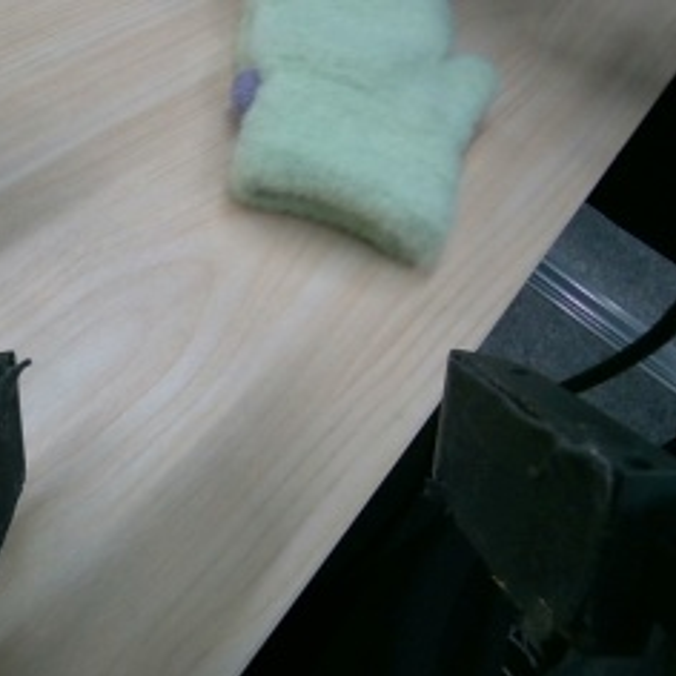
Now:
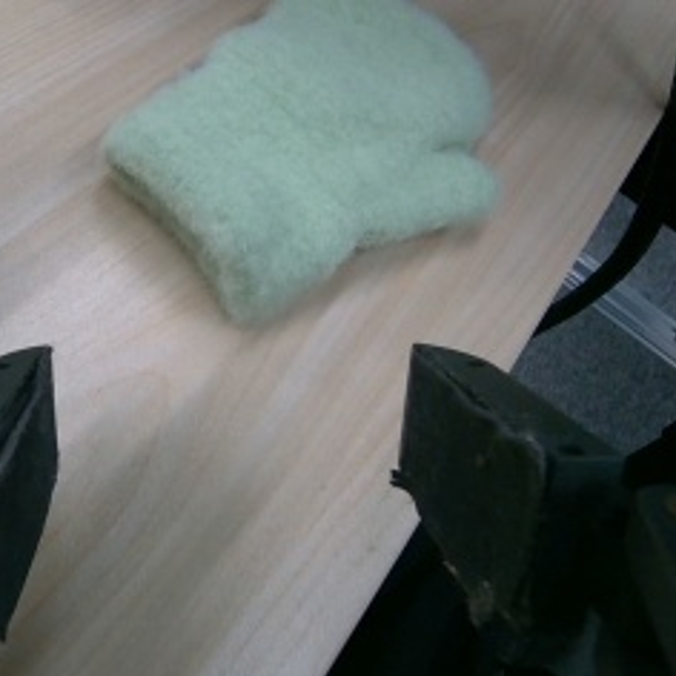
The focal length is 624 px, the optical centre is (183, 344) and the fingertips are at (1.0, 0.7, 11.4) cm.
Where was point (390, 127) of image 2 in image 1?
[418, 60]
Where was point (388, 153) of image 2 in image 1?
[427, 82]
